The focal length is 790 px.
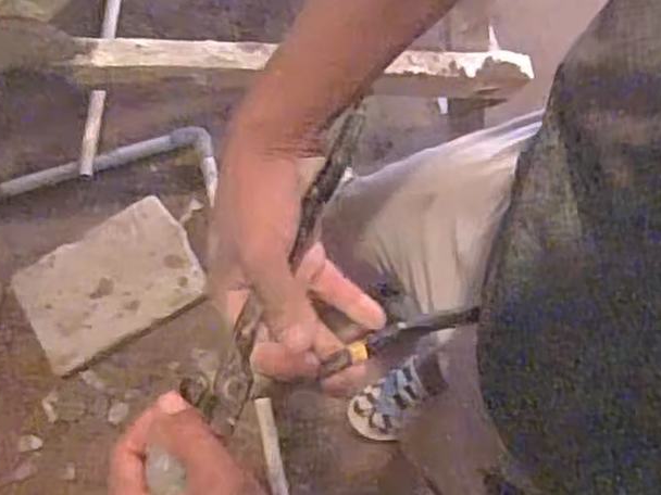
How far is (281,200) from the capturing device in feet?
1.441

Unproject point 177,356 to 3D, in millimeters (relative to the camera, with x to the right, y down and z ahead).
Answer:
(-274, 196, 1404)

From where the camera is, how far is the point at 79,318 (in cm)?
136.8

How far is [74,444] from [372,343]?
103.7 cm

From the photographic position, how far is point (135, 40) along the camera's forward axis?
0.864 metres

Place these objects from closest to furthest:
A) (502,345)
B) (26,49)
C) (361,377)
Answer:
(502,345), (361,377), (26,49)

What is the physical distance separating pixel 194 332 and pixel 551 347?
1.085 metres

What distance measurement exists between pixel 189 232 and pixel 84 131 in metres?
0.269

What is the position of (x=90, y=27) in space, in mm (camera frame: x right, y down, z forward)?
(-255, -234, 828)

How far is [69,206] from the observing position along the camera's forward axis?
58.10 inches

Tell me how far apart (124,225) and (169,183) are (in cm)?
17.1

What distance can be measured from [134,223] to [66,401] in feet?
1.110

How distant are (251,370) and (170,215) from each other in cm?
102.3

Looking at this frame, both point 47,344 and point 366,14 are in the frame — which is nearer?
point 366,14

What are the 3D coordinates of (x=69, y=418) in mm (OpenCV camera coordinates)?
(-461, 302, 1371)

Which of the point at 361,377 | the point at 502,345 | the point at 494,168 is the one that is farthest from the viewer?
the point at 494,168

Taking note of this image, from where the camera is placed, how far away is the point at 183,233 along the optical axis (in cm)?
137.7

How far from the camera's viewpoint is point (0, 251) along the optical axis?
1.471m

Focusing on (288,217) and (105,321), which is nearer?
(288,217)

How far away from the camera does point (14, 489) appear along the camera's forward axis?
4.406 feet

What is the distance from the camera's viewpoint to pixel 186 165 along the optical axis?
147.2 cm

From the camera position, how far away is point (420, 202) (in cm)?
70.4

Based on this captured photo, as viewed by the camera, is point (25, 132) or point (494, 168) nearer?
point (494, 168)
